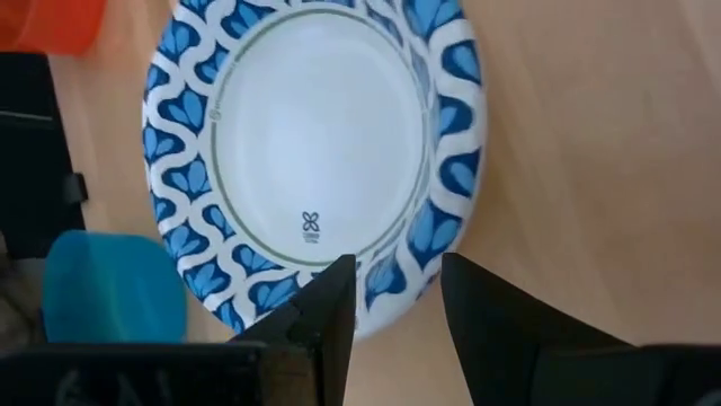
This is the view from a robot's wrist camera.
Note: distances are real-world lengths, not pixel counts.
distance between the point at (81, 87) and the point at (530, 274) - 15 inches
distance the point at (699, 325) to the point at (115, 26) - 15 inches
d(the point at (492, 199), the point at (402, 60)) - 3 inches
